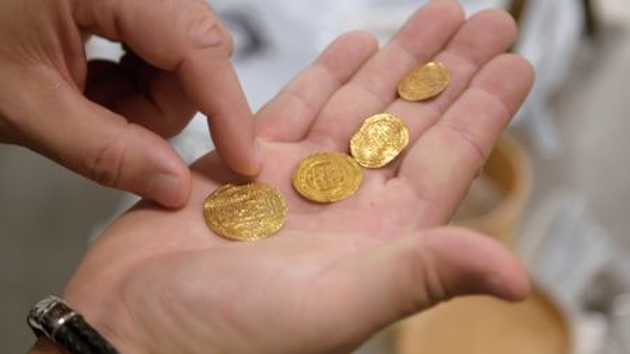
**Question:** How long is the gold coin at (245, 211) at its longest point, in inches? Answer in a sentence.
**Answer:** It's 0.9 inches long.

